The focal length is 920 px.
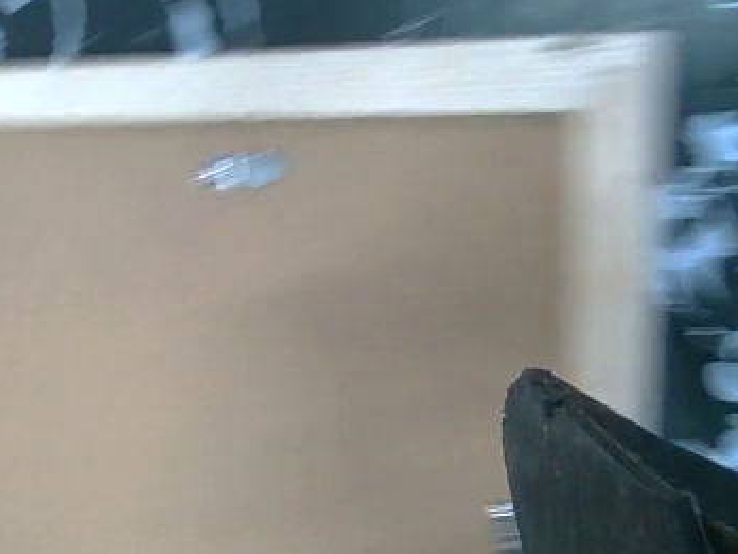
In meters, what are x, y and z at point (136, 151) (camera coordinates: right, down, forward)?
(-0.064, -0.034, 0.246)

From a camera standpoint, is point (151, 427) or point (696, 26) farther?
point (151, 427)

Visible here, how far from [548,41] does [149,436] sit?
0.512 feet

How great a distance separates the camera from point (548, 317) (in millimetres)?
218

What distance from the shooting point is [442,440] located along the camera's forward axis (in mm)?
235

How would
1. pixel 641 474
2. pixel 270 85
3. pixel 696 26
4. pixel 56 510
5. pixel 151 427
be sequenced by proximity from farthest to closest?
pixel 56 510 → pixel 151 427 → pixel 270 85 → pixel 696 26 → pixel 641 474

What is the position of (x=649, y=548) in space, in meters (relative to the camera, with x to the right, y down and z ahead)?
(0.028, 0.027, 0.094)

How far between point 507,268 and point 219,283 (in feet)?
0.257

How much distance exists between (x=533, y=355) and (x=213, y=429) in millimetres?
94

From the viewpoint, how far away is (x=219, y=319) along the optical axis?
0.821 feet

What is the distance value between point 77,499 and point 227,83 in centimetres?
14.1

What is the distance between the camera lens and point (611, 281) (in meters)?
0.212

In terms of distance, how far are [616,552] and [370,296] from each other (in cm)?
13.6

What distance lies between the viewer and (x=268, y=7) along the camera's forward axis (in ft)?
0.742

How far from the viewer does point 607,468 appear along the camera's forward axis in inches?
4.13

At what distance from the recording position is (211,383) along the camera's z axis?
25.6 cm

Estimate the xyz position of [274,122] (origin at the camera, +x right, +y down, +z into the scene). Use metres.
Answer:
(-0.024, -0.039, 0.231)

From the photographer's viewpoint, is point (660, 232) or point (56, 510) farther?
point (56, 510)

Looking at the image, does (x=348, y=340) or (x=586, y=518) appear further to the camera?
(x=348, y=340)

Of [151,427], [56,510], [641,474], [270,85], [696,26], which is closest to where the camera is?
[641,474]

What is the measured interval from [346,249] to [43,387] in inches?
4.47

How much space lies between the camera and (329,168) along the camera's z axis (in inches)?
9.00

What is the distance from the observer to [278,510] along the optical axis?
0.257 m
